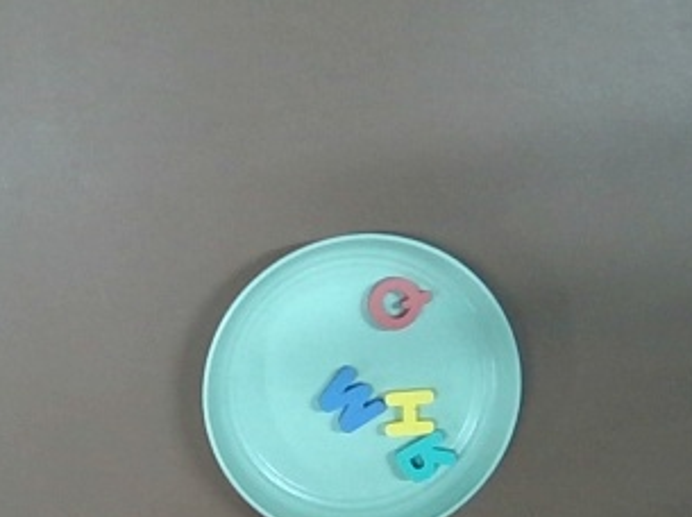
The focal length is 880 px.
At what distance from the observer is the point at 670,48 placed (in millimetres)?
587

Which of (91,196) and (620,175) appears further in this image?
(620,175)

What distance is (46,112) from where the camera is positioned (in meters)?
0.527

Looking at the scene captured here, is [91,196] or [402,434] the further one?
[402,434]

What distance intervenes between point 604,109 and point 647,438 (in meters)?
0.218

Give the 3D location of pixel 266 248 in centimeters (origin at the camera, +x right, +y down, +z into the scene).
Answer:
(-5.1, -0.6, 55.7)

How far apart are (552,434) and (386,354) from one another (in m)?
0.128

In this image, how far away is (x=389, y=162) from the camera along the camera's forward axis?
56.5 centimetres

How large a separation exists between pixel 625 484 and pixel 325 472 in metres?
0.206

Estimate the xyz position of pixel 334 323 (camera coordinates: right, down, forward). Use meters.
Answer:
(-0.008, 0.042, 0.564)

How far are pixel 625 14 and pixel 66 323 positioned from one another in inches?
15.39

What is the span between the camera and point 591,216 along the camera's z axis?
0.590 metres

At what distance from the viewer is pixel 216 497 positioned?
22.39 inches

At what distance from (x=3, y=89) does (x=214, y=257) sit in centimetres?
16.3

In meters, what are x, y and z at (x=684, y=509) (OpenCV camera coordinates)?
(0.230, 0.173, 0.622)

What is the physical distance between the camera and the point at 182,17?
53.6 centimetres

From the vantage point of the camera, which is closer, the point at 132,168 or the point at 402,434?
the point at 132,168

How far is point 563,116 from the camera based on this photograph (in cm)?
58.0

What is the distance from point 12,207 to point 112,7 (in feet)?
0.438

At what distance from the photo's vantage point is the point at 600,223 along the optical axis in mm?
591

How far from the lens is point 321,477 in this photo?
0.572 meters
